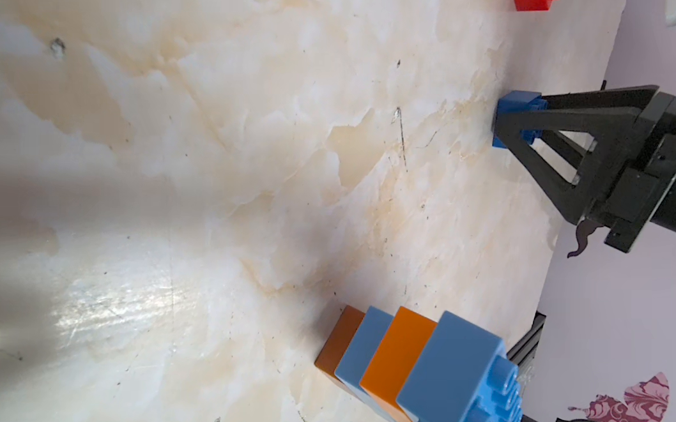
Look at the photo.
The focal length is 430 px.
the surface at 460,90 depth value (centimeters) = 25
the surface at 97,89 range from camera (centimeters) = 9
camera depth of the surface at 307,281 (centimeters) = 17
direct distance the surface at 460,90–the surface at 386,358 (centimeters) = 15
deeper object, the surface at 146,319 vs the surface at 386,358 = surface at 386,358
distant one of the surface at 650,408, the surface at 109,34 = surface at 650,408
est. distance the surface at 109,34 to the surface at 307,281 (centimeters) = 11
